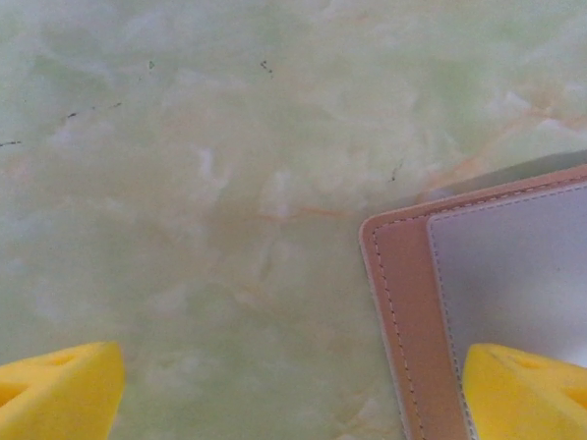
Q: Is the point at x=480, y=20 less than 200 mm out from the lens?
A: Yep
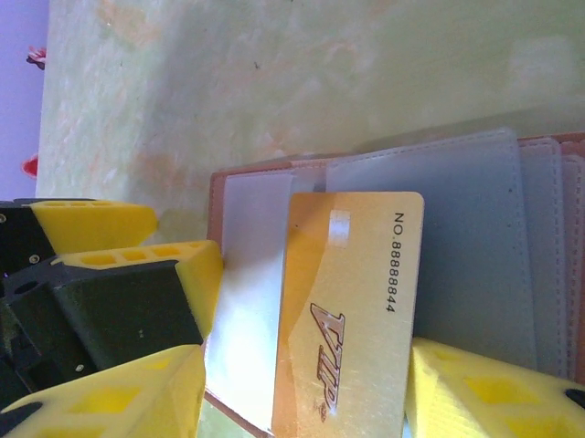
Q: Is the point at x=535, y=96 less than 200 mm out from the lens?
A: Yep
